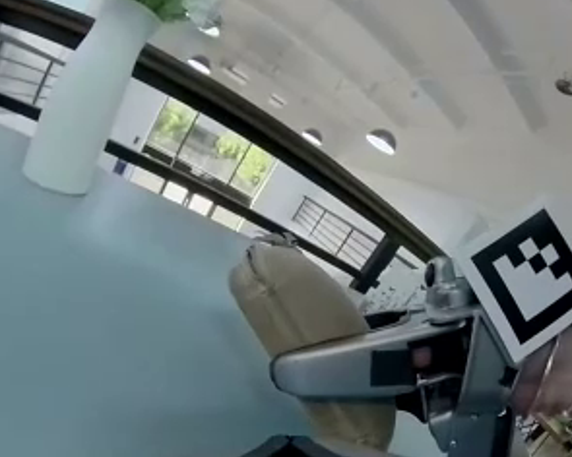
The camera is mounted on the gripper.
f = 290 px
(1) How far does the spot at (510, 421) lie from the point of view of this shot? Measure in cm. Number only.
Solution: 12.4
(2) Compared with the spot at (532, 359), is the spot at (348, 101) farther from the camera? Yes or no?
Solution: Yes.
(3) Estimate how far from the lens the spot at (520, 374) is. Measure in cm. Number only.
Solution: 12.4
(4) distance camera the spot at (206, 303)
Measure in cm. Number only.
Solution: 27.5
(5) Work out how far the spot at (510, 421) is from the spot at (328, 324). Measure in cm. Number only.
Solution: 13.1
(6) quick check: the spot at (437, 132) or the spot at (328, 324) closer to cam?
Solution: spot at (328, 324)
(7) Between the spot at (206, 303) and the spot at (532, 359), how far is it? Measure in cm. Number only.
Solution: 26.6
